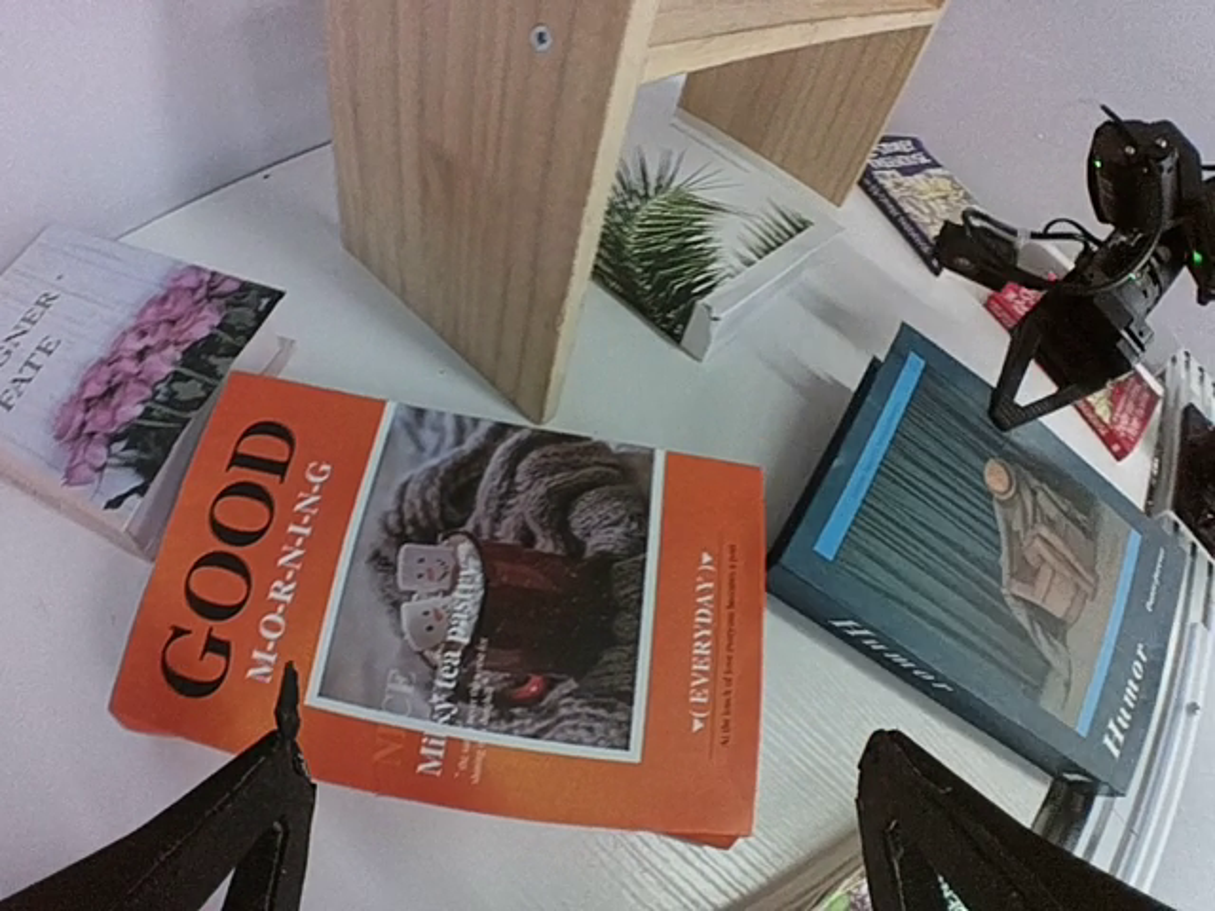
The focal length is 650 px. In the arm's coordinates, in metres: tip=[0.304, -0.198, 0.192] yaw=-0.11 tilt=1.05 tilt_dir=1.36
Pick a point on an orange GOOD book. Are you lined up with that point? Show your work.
Orange GOOD book: pixel (456, 589)
Going straight down, the gripper lands at: (516, 809)
Offset right in the picture ≈ -0.029 m
Offset up in the picture ≈ 0.088 m
Picture right, in the arm's axes = (cos(yaw), sin(yaw)) = (cos(-0.11), sin(-0.11)) = (0.994, -0.110)
Picture up, in the arm's axes = (-sin(yaw), cos(yaw)) = (0.110, 0.994)
Move = offset right × picture right + offset up × picture up = -0.029 × (0.994, -0.110) + 0.088 × (0.110, 0.994) = (-0.019, 0.091) m
Goal = tip + move = (0.304, -0.198) + (-0.019, 0.091) = (0.285, -0.107) m
Distance to move = √((-0.019)² + 0.091²) = 0.093 m
Lined up (within 0.02 m)? 0.093 ≥ 0.02, so no
